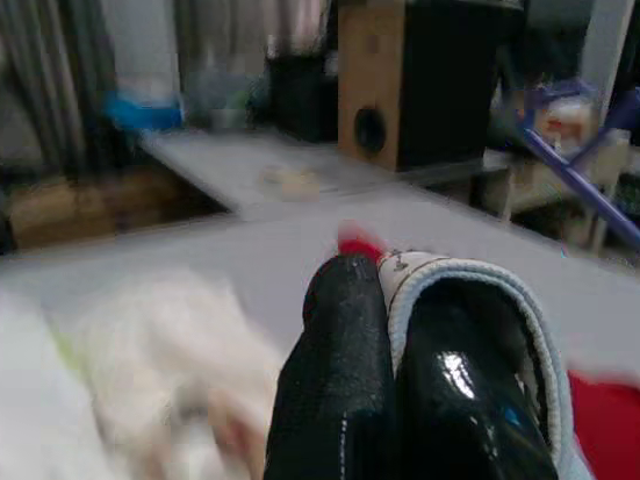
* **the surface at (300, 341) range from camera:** 7 cm
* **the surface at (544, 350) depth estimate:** 7 cm
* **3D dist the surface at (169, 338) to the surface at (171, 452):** 15 cm
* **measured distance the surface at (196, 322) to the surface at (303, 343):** 39 cm
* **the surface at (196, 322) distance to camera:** 44 cm
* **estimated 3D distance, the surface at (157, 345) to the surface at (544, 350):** 39 cm
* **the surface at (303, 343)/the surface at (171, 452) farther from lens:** The surface at (171, 452)
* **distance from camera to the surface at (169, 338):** 41 cm
